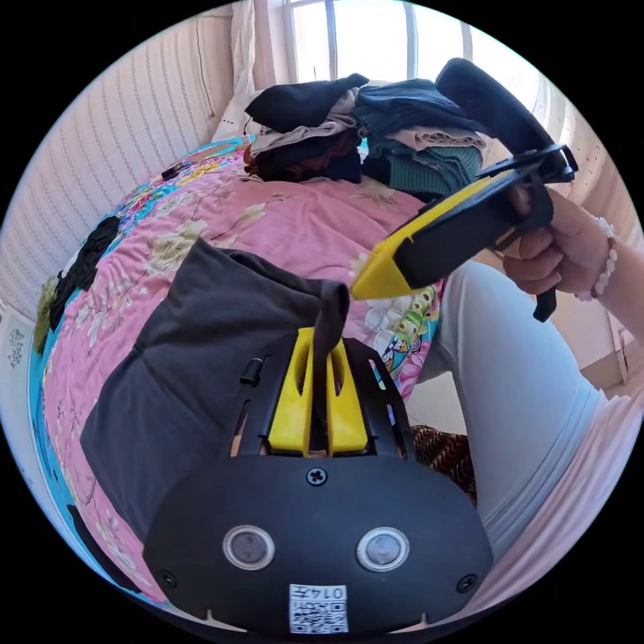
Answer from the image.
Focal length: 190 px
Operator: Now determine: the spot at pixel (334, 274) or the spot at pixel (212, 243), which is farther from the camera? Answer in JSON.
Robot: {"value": "spot at pixel (212, 243)"}
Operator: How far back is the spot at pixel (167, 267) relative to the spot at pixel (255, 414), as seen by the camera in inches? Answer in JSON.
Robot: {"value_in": 8.0}
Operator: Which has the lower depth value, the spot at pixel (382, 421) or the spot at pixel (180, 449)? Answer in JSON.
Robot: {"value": "spot at pixel (382, 421)"}
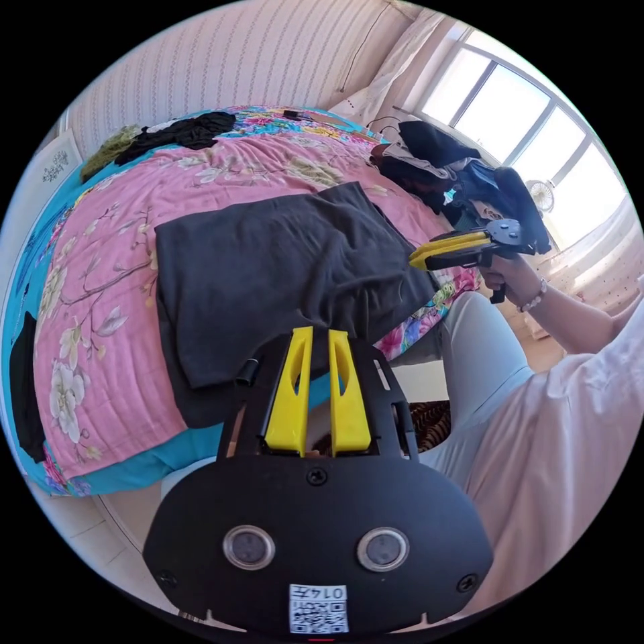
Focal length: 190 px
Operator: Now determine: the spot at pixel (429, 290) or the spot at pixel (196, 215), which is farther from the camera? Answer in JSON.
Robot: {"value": "spot at pixel (429, 290)"}
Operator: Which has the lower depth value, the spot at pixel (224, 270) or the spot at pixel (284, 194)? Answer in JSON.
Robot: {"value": "spot at pixel (224, 270)"}
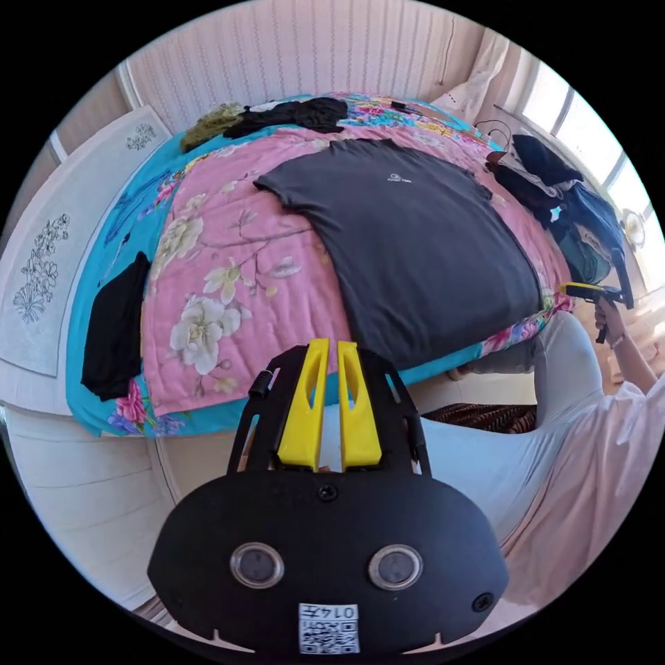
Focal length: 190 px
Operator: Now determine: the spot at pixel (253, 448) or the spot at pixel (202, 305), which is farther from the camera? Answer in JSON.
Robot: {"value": "spot at pixel (202, 305)"}
